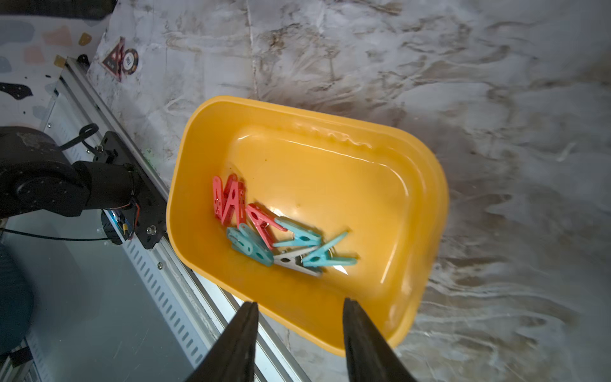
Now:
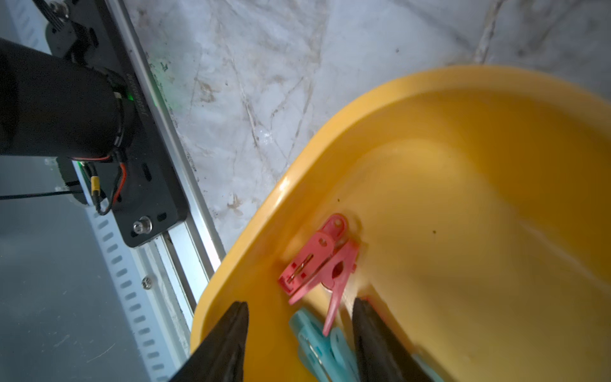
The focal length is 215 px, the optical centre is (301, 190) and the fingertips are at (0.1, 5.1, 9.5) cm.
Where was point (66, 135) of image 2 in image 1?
[109, 193]
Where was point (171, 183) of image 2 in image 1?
[161, 202]
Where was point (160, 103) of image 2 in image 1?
[150, 168]
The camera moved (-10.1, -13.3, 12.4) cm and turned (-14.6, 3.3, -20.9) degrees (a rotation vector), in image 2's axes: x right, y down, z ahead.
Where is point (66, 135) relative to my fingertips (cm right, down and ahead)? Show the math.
In image 1: (109, 193)
Lens distortion: small
Without the rotation = (109, 193) rotated by (14.6, -3.3, 20.9) degrees = (94, 55)
Disparity in y = 55 - 135 = -80 px
Pixels from centre = 55 - 190 = -135 px
Depth = (focal length * move down - pixels from centre * move ahead) / disparity = (215 * (-13.3) - (-135) * 12.4) / (-80) = (-2859.5 - (-1674)) / (-80) = -1185.5 / (-80) = 14.8 cm
Right of the camera: about -16.2 cm
Down from the camera: about -3.6 cm
Offset = (right, down, depth) - fingertips = (-16.2, -3.6, 14.8) - (0.1, 5.1, 9.5) = (-16.3, -8.7, 5.3) cm
Between the fingers? no
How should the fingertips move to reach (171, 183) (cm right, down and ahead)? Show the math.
In image 1: (161, 202)
Lens distortion: small
Without the rotation = (161, 202) rotated by (14.6, -3.3, 20.9) degrees = (151, 89)
Disparity in y = 89 - 183 = -94 px
Pixels from centre = 89 - 190 = -101 px
Depth = (focal length * move down - pixels from centre * move ahead) / disparity = (215 * (-13.3) - (-101) * 12.4) / (-94) = (-2859.5 - (-1252.4)) / (-94) = -1607.1 / (-94) = 17.1 cm
Right of the camera = (x - centre x) * depth / focal length = (171 - 301) * 17.1 / 215 = -10.3 cm
Down from the camera = (y - centre y) * depth / focal length = (183 - 190) * 17.1 / 215 = -0.6 cm
Offset = (right, down, depth) - fingertips = (-10.3, -0.6, 17.1) - (0.1, 5.1, 9.5) = (-10.4, -5.7, 7.6) cm
Between the fingers? no
